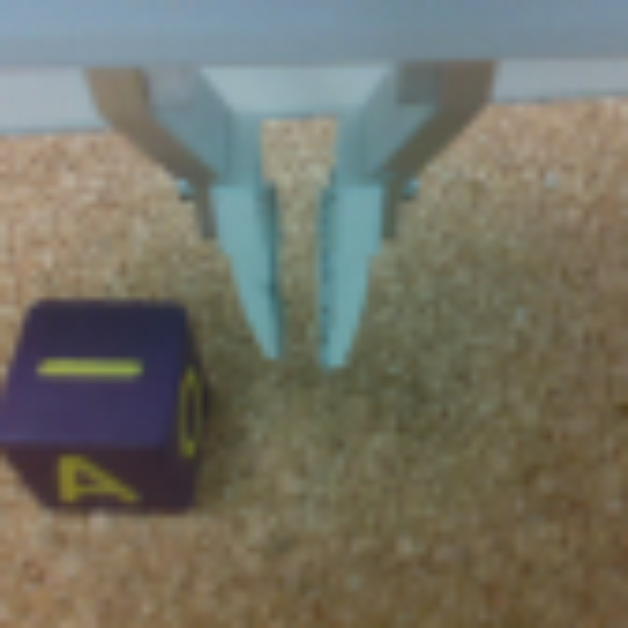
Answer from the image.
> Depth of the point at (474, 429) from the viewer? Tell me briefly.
From the viewpoint of this photo, the point at (474, 429) is 190 millimetres away.
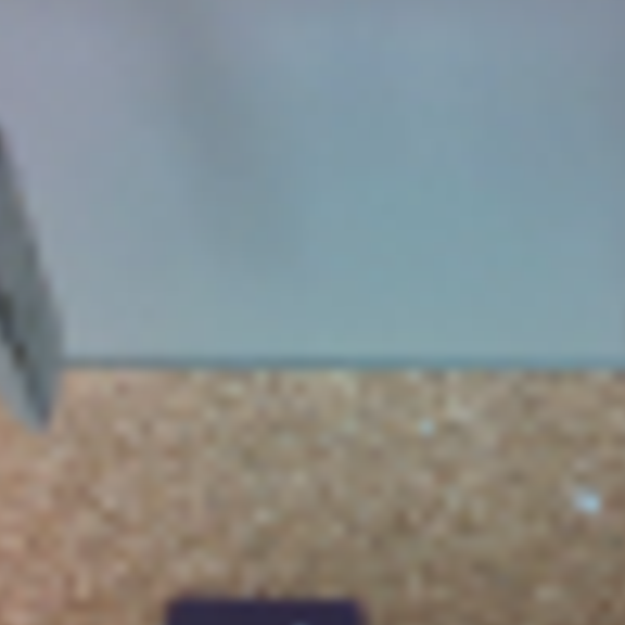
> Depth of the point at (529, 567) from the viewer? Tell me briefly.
From the viewpoint of this photo, the point at (529, 567) is 272 millimetres away.
